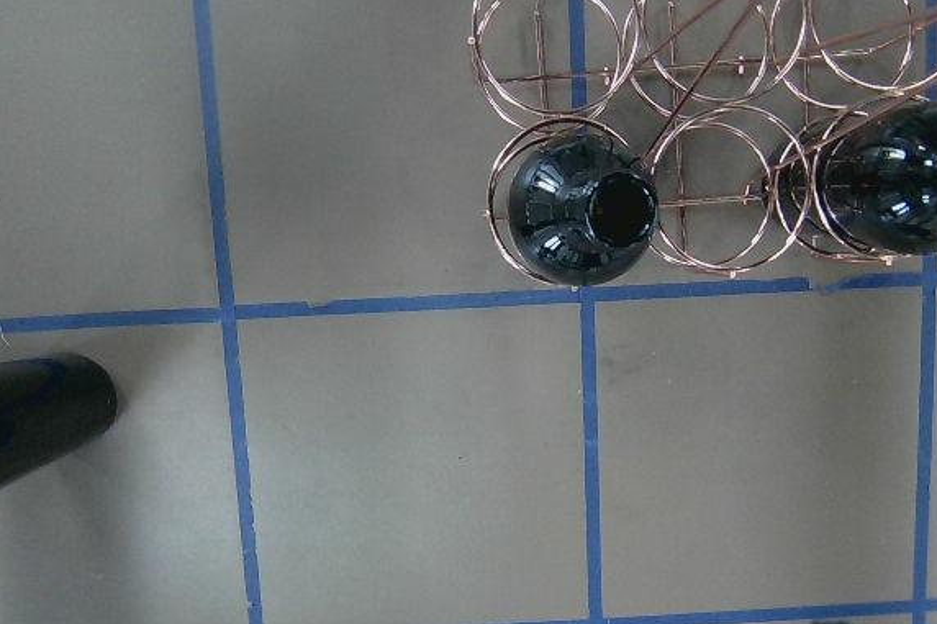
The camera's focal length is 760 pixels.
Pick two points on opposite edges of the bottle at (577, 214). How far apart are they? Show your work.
Physical size ≈ 6.9 cm
Edge pixels: (536, 271), (624, 151)
Size in pixels = sqrt((624 - 536)^2 + (271 - 151)^2) = 149 px
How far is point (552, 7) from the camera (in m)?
0.495
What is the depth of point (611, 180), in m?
0.259
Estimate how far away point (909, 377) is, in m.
0.533
